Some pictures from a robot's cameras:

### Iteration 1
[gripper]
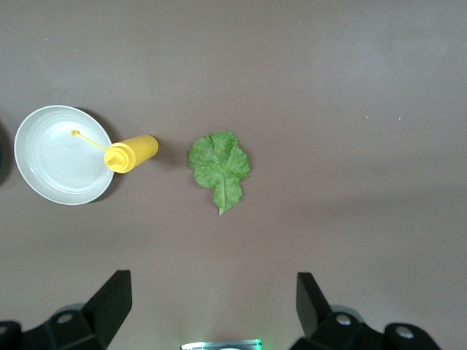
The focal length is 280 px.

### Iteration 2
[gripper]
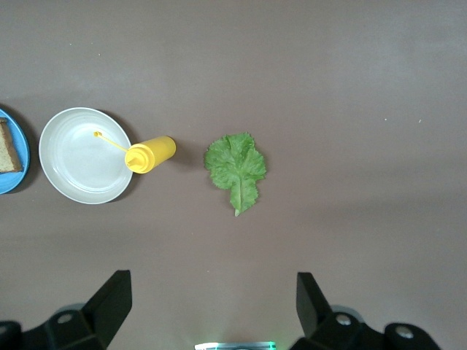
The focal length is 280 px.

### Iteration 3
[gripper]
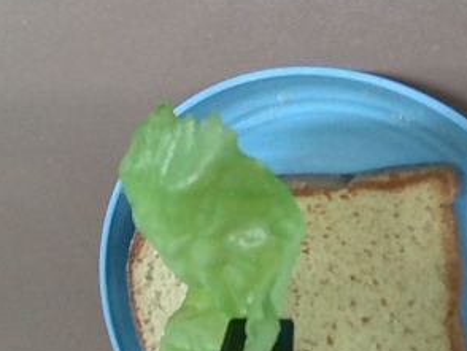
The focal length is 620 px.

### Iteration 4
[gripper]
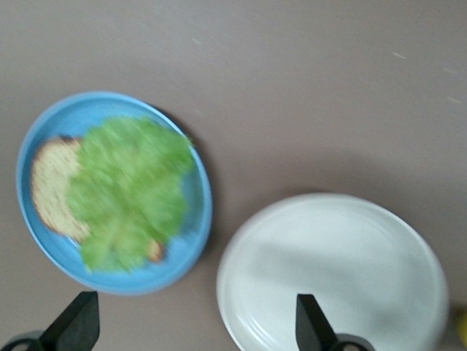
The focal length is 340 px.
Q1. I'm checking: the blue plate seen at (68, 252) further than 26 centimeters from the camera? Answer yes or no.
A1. yes

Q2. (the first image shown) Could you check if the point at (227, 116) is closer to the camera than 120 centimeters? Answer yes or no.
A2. yes

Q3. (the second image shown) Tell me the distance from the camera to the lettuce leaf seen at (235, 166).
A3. Roughly 56.5 centimeters from the viewpoint.

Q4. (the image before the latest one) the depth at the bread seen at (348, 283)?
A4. It's roughly 23.0 centimeters from the lens.

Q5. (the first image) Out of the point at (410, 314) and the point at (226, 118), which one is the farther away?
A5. Probably the point at (410, 314).

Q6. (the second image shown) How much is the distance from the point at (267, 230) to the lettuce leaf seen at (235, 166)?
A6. approx 15.7 centimeters

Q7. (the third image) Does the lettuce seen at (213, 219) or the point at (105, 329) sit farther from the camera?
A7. The point at (105, 329), I'd say.

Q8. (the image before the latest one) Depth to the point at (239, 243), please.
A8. It's roughly 15.4 centimeters from the lens.

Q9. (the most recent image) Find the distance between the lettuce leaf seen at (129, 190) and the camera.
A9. Estimated at 30.0 centimeters.

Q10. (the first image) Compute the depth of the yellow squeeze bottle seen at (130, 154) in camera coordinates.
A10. Close to 42.9 centimeters.

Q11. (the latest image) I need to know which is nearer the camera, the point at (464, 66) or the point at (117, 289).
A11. The point at (464, 66), I think.

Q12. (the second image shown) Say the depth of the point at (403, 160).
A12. 55.8 centimeters, roughly.

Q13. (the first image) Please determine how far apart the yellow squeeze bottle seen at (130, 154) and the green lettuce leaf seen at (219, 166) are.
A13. It comes to 18.4 centimeters.

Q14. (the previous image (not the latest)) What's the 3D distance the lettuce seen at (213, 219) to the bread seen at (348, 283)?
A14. That's roughly 9.6 centimeters.

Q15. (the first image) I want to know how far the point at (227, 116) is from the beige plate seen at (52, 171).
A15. 37.8 centimeters or so.

